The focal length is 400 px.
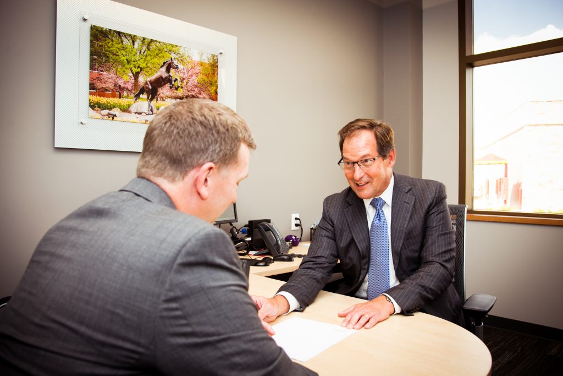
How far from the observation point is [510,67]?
354cm

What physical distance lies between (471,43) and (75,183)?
350cm

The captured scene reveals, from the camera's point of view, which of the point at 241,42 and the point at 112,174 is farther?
the point at 241,42

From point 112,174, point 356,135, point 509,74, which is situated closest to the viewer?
point 356,135

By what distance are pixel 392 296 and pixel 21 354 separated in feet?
3.72

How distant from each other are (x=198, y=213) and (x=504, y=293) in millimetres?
3369

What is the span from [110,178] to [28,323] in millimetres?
1750

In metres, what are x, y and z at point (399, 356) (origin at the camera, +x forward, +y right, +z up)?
(1.07, 0.32, -0.45)

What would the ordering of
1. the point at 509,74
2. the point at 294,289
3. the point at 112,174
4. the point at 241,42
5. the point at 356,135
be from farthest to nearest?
the point at 509,74 → the point at 241,42 → the point at 112,174 → the point at 356,135 → the point at 294,289

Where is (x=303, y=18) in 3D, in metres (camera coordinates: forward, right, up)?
(3.40, 0.19, 1.44)

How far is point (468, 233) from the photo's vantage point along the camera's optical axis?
3643 millimetres

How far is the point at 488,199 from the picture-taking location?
366 centimetres

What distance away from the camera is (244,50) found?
116 inches

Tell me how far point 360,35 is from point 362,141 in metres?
2.55

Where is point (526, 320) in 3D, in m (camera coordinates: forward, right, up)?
(3.29, 2.01, -1.09)

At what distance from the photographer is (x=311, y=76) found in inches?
136

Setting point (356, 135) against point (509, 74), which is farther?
point (509, 74)

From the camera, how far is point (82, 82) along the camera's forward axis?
2.15 metres

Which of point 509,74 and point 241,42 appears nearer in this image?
point 241,42

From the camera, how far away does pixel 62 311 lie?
660mm

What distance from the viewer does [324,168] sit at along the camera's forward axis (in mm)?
3619

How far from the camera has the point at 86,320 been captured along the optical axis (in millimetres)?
642

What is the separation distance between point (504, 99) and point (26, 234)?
12.4 ft
